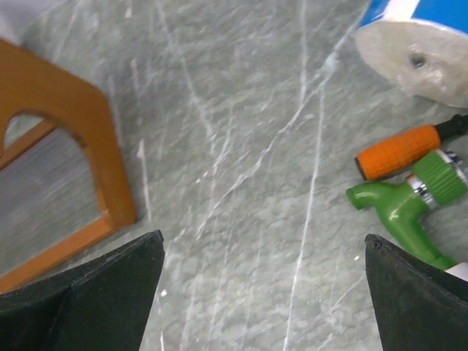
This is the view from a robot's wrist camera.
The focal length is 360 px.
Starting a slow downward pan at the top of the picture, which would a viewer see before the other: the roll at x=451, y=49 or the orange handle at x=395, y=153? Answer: the roll
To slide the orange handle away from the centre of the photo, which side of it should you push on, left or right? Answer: left
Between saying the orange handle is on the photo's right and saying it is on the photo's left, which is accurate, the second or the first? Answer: the first
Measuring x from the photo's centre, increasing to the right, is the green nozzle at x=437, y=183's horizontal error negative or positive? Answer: positive
